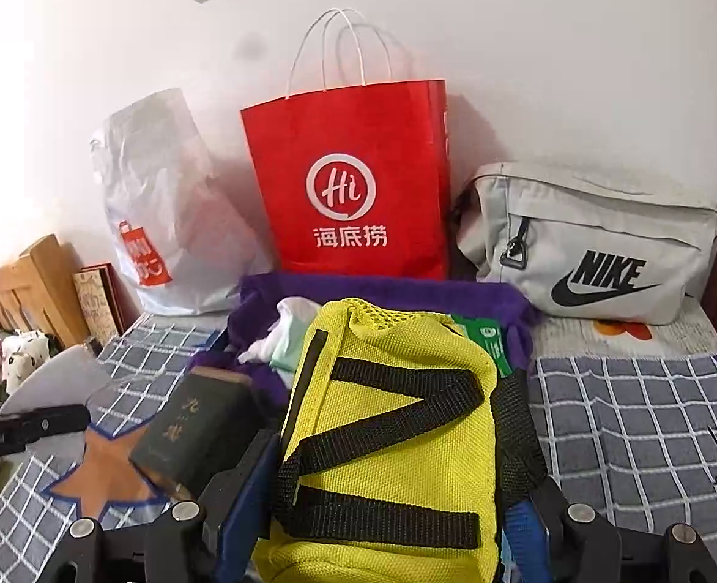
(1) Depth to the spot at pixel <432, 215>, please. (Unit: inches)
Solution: 16.9 inches
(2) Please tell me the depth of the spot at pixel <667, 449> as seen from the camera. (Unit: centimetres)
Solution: 23.9 centimetres
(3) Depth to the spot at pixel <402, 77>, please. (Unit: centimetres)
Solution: 45.2 centimetres
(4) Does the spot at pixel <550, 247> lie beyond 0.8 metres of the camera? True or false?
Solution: false
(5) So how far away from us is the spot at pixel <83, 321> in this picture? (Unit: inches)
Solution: 33.1 inches
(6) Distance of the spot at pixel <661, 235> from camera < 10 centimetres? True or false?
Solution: false
